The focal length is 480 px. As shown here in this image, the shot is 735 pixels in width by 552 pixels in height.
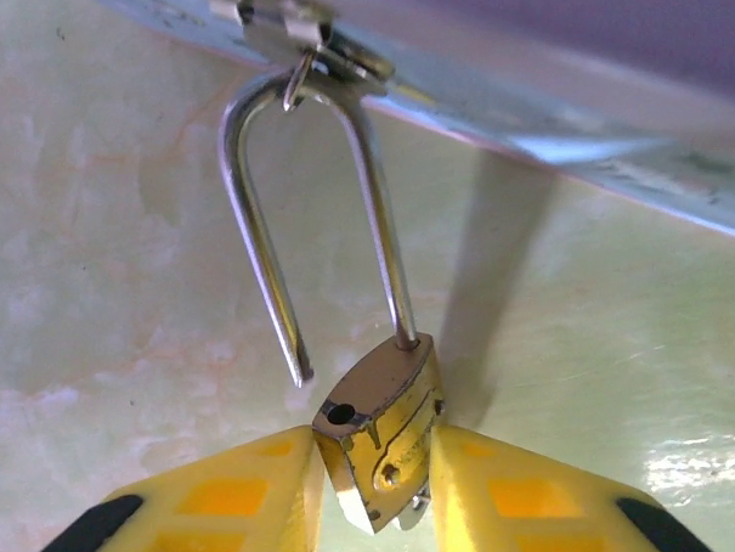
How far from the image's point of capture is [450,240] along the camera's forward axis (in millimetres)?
106

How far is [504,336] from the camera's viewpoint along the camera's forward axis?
104mm

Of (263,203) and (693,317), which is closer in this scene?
(693,317)

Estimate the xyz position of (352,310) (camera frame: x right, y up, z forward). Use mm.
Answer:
(-3, -8, 115)

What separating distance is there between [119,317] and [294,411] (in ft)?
0.20

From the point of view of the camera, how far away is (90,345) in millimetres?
141

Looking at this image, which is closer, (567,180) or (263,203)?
(567,180)

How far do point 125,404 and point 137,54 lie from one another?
0.10 m

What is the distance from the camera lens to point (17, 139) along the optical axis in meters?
0.14

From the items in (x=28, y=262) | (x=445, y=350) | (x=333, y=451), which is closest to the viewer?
(x=333, y=451)

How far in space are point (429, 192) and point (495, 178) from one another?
1.5cm

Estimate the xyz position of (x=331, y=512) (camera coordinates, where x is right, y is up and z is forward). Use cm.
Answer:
(-0.9, -6.0, 12.1)

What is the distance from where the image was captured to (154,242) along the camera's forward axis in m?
0.13

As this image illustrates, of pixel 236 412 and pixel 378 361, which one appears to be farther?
pixel 236 412

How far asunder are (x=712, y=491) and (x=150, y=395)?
13.8 cm

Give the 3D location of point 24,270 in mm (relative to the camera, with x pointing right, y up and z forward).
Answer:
(-106, 2, 147)

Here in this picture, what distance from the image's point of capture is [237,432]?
0.420 feet

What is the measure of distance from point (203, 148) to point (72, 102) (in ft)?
0.15

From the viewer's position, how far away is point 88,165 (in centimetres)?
13.6

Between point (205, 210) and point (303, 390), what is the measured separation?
0.174 ft

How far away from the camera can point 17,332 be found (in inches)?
5.92

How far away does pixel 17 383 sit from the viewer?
152mm

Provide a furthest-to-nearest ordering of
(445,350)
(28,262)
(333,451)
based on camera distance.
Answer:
(28,262)
(445,350)
(333,451)
